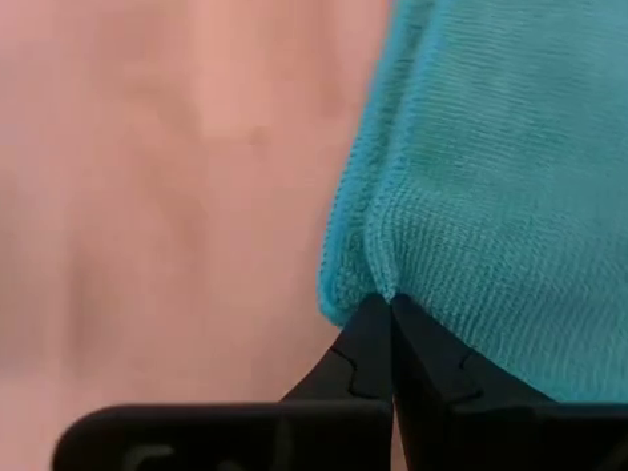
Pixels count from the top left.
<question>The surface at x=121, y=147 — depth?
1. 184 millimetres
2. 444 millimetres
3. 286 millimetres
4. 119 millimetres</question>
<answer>4.</answer>
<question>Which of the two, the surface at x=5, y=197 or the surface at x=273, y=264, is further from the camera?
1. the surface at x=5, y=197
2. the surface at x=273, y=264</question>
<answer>1.</answer>
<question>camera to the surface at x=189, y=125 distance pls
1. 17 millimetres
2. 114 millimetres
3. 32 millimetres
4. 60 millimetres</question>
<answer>2.</answer>
